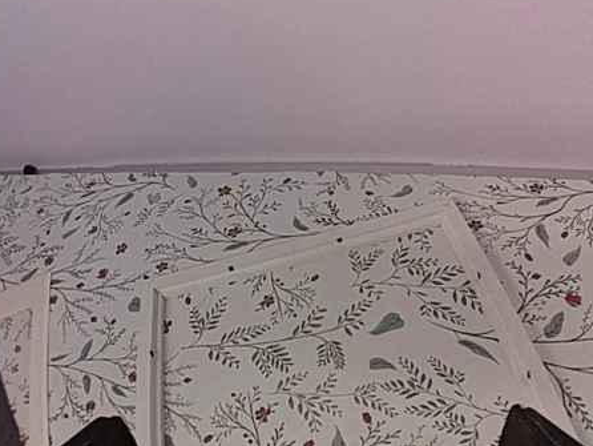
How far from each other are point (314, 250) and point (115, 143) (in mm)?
374

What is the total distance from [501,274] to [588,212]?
0.442 feet

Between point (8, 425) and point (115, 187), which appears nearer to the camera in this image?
point (8, 425)

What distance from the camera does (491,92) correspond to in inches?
17.20

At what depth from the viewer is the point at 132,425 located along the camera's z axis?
36.3 cm

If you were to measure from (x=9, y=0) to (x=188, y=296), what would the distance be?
47.6cm

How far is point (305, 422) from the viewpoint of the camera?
1.112 feet

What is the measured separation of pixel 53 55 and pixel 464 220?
57.2 centimetres

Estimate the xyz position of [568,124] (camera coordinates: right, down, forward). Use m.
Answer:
(0.302, -0.108, 0.434)

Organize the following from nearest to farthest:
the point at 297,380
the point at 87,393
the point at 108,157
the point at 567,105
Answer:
the point at 297,380, the point at 87,393, the point at 567,105, the point at 108,157

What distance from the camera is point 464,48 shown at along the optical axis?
0.41 metres

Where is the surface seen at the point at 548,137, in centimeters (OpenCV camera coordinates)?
(28.5, -9.5, 45.4)

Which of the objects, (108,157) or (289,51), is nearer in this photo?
(289,51)

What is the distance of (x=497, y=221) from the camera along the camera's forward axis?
0.43m

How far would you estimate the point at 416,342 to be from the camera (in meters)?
0.37

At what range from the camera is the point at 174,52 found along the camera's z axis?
19.68 inches

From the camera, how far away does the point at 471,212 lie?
45.1cm

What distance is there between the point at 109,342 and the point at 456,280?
0.35 metres

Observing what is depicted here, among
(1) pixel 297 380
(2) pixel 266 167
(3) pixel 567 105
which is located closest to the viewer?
(1) pixel 297 380

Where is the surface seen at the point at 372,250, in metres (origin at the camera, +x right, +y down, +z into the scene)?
(0.076, 0.028, 0.446)

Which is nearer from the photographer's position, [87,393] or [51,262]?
[87,393]

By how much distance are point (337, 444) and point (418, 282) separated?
0.17 m

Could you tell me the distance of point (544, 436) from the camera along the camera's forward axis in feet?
0.25
